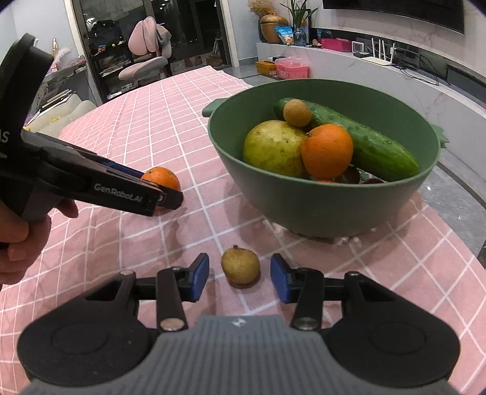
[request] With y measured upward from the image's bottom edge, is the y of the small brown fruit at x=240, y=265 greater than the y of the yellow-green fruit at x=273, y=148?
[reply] no
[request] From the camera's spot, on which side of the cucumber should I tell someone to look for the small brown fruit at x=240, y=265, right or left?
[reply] left
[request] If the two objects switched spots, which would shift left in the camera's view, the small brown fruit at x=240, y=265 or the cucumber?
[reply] the cucumber
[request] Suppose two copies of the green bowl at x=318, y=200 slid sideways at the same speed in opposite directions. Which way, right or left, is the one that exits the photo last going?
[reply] left
